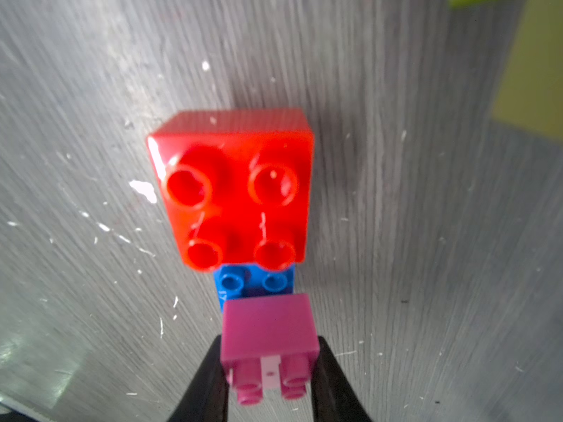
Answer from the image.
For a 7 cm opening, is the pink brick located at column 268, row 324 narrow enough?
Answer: yep
